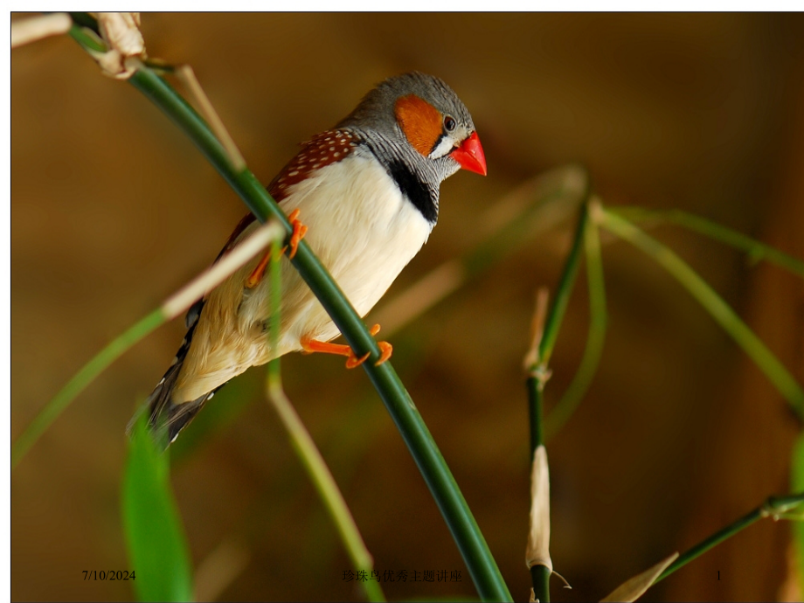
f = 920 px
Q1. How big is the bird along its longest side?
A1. roughly 98 mm

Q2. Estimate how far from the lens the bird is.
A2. roughly 190 mm

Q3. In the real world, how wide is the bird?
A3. roughly 45 mm

